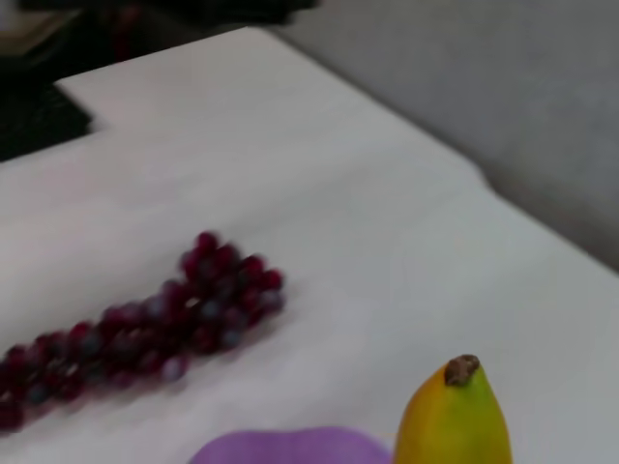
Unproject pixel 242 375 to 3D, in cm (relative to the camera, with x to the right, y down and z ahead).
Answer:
(-5.2, 10.0, 41.2)

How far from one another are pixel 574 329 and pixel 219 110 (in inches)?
16.88

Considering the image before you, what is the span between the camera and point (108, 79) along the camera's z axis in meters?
0.696

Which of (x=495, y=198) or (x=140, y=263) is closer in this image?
(x=140, y=263)

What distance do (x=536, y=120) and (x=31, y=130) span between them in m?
0.501

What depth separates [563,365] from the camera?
44.4 cm

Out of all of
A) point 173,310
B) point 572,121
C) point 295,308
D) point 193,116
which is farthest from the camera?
point 193,116

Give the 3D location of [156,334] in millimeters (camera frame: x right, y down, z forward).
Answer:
(-105, 67, 385)

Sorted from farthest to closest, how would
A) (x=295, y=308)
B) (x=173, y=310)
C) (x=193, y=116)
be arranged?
(x=193, y=116)
(x=295, y=308)
(x=173, y=310)

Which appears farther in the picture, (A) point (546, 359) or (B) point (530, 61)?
(B) point (530, 61)

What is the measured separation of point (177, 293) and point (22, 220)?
202 mm

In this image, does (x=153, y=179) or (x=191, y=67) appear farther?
(x=191, y=67)

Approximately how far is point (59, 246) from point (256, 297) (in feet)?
0.631

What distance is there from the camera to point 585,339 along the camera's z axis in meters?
0.465

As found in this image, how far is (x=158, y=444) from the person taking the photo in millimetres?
371

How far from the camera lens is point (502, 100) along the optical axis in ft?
1.955

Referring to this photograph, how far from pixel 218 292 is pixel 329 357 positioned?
3.79 inches

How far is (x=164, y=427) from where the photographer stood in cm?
37.9

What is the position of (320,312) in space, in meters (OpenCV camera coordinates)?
(0.004, 0.063, 0.460)

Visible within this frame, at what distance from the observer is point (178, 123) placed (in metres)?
0.640

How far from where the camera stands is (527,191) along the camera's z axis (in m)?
0.607

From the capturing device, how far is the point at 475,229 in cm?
55.0

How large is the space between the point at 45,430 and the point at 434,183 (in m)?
0.408
